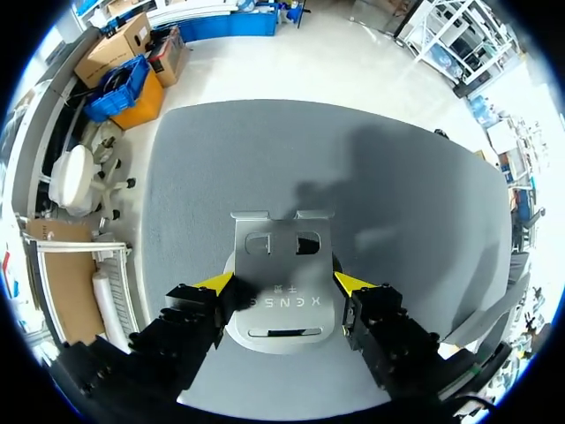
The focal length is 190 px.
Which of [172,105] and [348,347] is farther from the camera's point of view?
[172,105]

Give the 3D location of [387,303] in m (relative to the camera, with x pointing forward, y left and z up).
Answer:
(0.066, -0.046, -0.043)

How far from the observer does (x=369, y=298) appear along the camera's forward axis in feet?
0.238

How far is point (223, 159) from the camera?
0.665 feet

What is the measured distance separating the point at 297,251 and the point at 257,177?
11.8 centimetres

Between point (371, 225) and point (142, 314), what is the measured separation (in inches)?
51.83

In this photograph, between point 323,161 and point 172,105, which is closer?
point 323,161

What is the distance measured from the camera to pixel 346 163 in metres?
0.223

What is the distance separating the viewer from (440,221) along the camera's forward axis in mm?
234

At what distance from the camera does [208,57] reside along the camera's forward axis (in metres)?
1.063

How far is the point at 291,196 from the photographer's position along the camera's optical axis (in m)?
0.207

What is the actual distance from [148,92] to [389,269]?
1396mm

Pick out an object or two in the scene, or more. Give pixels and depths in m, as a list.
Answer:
- grey metal phone stand (282,265): 0.108 m

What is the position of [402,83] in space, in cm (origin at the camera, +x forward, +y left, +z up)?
(130.9, -120.9, 127.1)

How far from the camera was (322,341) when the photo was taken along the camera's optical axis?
9.3cm

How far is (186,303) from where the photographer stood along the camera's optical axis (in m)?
0.065

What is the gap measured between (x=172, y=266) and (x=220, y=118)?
18.9cm

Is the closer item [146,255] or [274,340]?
[274,340]
